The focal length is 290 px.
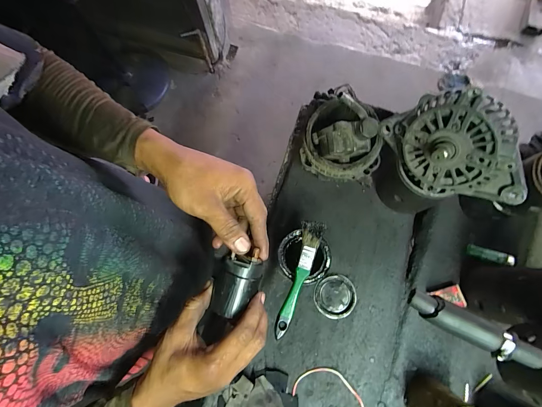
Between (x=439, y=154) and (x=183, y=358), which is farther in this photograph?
(x=439, y=154)

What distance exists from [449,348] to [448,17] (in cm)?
239.1

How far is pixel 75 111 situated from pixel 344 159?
37.4 cm

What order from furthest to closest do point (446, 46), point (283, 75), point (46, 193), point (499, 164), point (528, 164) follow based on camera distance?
point (446, 46) > point (283, 75) > point (528, 164) > point (499, 164) > point (46, 193)

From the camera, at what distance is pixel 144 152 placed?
11.84 inches

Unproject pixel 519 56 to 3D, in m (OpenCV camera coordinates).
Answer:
(1.603, -0.946, 1.868)

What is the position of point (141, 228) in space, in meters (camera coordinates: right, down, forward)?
(-0.150, 0.028, 0.336)

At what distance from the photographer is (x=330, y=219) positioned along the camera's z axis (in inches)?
23.00

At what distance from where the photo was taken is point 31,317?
210 mm

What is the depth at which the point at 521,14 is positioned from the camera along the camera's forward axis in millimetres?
1919

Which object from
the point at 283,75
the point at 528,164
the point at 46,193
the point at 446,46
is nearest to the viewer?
the point at 46,193

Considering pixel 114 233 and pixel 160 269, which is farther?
pixel 160 269

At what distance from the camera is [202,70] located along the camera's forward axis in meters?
1.715

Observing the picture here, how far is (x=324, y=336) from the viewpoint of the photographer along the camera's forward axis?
0.521 meters

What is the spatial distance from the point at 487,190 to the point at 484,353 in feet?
1.027

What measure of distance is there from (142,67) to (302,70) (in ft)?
2.993

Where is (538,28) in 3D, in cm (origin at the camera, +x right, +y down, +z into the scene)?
(176.8, -115.4, 191.8)

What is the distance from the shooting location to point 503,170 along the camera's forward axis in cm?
35.3

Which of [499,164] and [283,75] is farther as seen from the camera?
[283,75]

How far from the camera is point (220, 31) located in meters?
1.506

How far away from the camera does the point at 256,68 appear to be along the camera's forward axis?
1.686m

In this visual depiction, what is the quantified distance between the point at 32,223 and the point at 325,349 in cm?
47.9

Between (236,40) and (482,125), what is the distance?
5.396 ft
